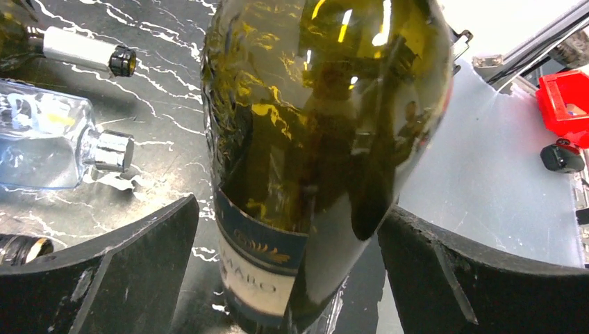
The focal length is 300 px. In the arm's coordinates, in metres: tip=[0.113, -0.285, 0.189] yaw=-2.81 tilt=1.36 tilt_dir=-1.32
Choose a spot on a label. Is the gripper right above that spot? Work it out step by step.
Label: pixel (260, 250)
Spot straight below the gripper: (284, 205)
Error right in the image: about -0.020 m
Error up in the image: about -0.029 m
Image right, in the arm's axes = (cos(yaw), sin(yaw)) = (cos(-2.81), sin(-2.81)) = (-0.946, -0.326)
Image up, in the arm's axes = (-sin(yaw), cos(yaw)) = (0.326, -0.946)
Move = error right * image right + error up * image up = -0.020 * (-0.946, -0.326) + (-0.029) * (0.326, -0.946) = (0.009, 0.034) m
Target = tip + move = (0.113, -0.285) + (0.009, 0.034) = (0.122, -0.251) m
Length of the move = sqrt(0.009^2 + 0.034^2) = 0.035 m
Lined up (within 0.02 m)? 0.035 >= 0.02, so no
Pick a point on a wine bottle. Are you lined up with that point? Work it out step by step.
Wine bottle: pixel (326, 71)
Spot straight below the gripper: (284, 205)
Error right in the image: about -0.025 m (measured in the arm's xy plane; from this camera angle, the point appears right of the landing spot)
Error up in the image: about -0.003 m
Image right, in the arm's axes = (cos(yaw), sin(yaw)) = (cos(-2.81), sin(-2.81)) = (-0.946, -0.326)
Image up, in the arm's axes = (-sin(yaw), cos(yaw)) = (0.326, -0.946)
Move = error right * image right + error up * image up = -0.025 * (-0.946, -0.326) + (-0.003) * (0.326, -0.946) = (0.023, 0.011) m
Target = tip + move = (0.113, -0.285) + (0.023, 0.011) = (0.136, -0.274) m
Length of the move = sqrt(0.023^2 + 0.011^2) = 0.025 m
Lined up (within 0.02 m)? 0.025 >= 0.02, so no
